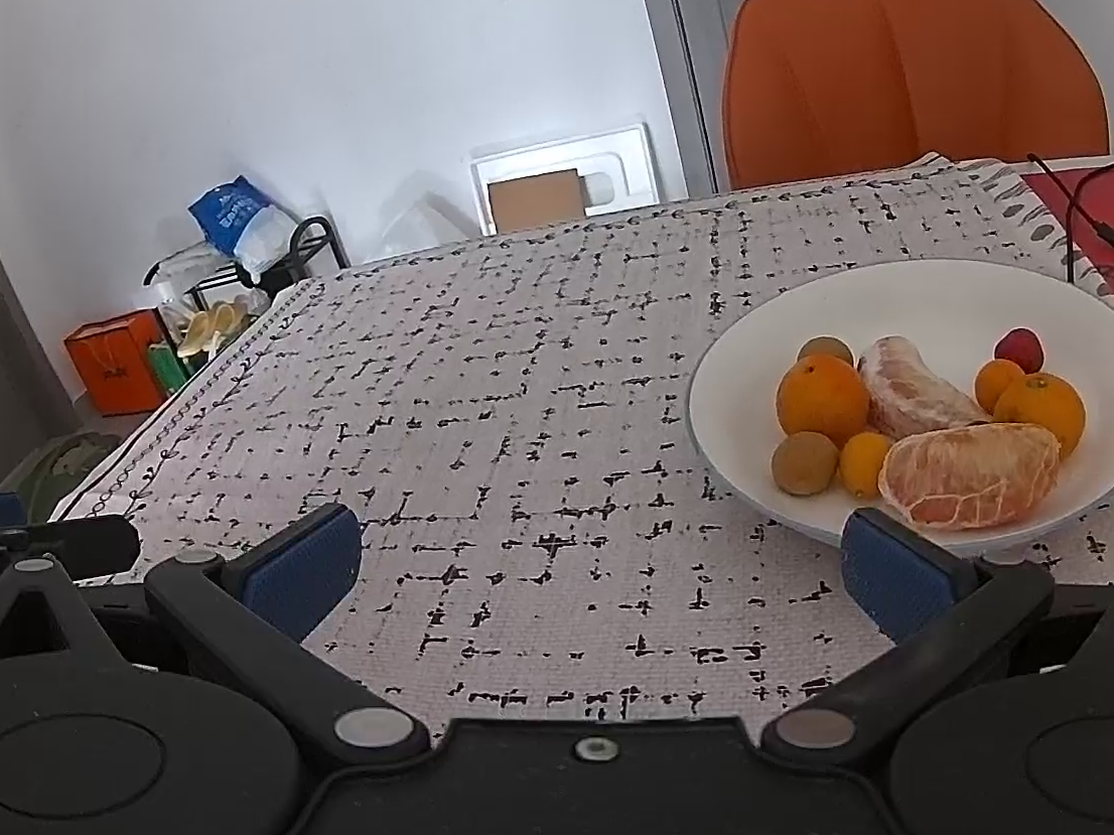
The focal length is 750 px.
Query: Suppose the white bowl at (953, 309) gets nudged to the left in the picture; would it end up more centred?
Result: yes
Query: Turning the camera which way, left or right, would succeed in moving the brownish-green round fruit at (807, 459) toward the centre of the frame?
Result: right
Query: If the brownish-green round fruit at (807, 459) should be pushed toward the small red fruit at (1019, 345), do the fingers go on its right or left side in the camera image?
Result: left
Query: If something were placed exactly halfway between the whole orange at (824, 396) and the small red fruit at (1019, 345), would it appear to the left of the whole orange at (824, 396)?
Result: no
